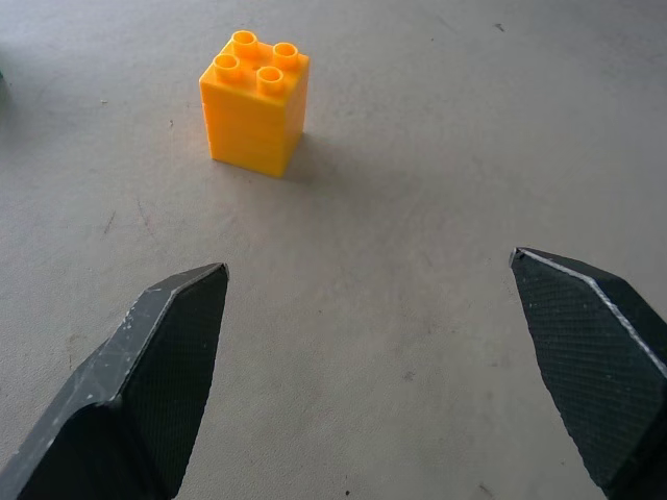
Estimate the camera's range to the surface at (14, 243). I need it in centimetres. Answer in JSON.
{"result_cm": 13.4}
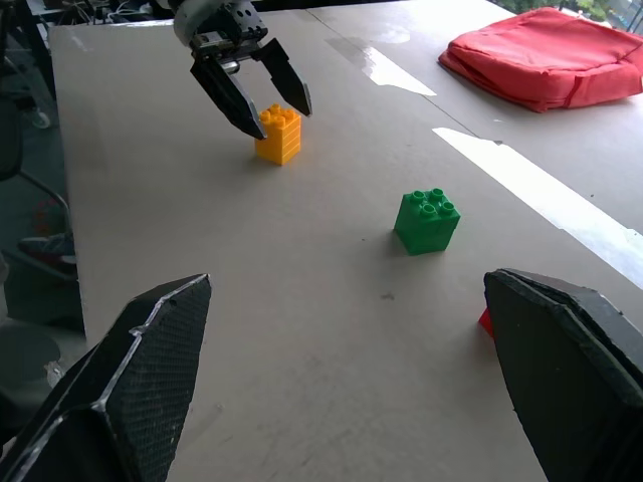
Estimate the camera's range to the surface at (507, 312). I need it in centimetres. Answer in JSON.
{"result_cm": 8.9}
